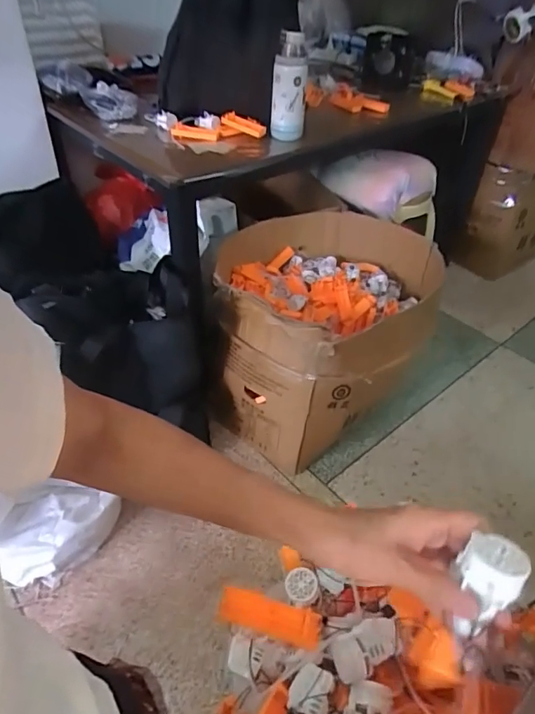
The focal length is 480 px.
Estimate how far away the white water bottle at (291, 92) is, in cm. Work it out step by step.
Edges: (293, 31), (285, 141)
Actual span: about 24.9 cm
Span in the image = sqrt((293 - 285)^2 + (141 - 31)^2) = 110 px
Distance = focal length * actual span / span in the image = 480 * 24.9 / 110 = 108.7 cm
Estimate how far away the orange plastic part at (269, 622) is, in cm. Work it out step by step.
Edges: (219, 601), (320, 634)
Actual span: about 11.3 cm
Span in the image = sqrt((320 - 219)^2 + (634 - 601)^2) = 106 px
Distance = focal length * actual span / span in the image = 480 * 11.3 / 106 = 51.2 cm
